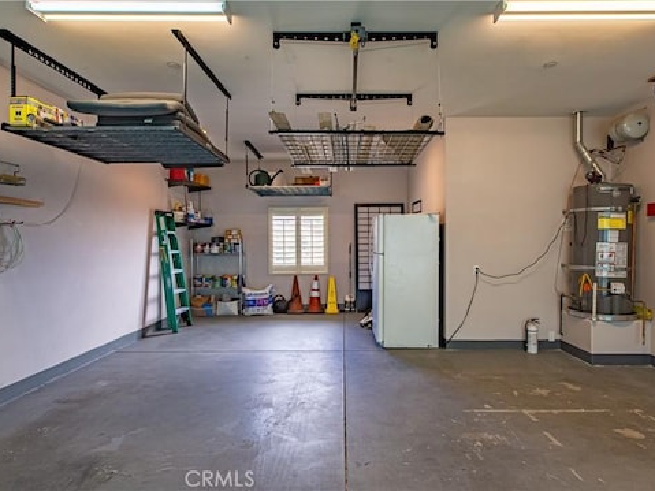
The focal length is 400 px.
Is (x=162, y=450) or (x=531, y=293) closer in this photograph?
(x=162, y=450)

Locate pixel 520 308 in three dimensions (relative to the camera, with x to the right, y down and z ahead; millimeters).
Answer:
(2379, 775, 4888)

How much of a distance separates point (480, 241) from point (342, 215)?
3.45 metres

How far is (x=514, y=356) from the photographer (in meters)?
4.62

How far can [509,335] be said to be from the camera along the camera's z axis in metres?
4.92

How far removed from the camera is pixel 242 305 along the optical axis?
7.61 meters

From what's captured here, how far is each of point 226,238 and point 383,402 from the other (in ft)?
17.2

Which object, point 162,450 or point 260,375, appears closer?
point 162,450

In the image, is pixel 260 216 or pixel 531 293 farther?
pixel 260 216

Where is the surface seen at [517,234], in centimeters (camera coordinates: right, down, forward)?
(234, -13, 487)

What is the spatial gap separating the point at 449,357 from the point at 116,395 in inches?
134

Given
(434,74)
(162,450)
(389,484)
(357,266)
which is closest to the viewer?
(389,484)

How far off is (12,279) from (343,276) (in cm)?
536

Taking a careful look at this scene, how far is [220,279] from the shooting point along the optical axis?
7755 millimetres

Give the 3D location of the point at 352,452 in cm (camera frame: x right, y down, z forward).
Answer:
(16, 131, 255)

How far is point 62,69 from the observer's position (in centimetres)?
350

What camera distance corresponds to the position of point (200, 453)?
2570 mm

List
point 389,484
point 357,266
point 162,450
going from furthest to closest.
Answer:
point 357,266, point 162,450, point 389,484

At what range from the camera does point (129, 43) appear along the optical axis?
3057 mm

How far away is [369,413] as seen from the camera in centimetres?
311

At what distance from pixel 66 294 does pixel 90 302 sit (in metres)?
0.45

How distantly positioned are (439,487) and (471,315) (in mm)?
3056

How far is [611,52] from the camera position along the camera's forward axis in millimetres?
3099
